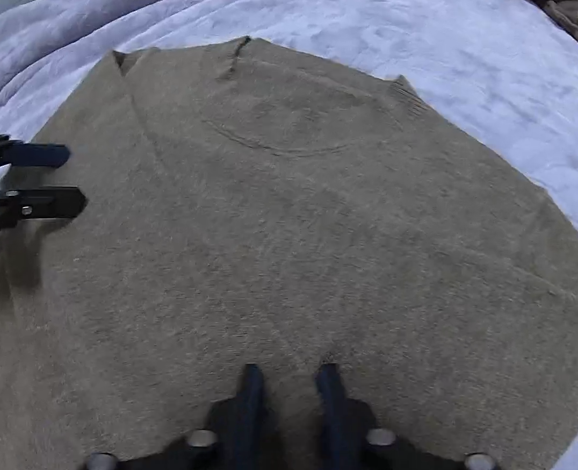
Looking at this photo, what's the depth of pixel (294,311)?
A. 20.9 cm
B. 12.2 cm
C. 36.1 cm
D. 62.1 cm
B

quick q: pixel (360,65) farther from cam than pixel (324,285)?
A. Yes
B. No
A

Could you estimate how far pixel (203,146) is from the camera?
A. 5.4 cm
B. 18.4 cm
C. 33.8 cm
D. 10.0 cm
B

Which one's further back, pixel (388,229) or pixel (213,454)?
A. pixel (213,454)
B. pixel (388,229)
B

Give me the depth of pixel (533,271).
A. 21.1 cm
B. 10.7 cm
B

